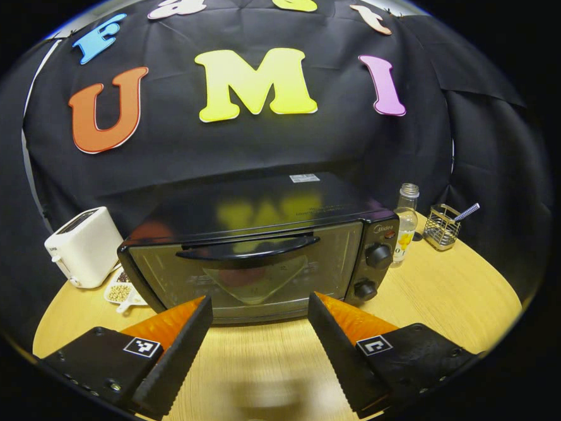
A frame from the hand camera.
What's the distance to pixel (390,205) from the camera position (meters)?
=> The camera is 0.672 m from pixel (390,205).
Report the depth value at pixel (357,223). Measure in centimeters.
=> About 19.1 cm.
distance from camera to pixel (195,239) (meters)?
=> Looks like 0.172 m.
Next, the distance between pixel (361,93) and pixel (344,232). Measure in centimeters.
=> Around 58.1 cm.
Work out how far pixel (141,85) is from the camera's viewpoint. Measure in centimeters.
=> Roughly 35.5 cm from the viewpoint.
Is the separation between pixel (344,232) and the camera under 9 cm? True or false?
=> False
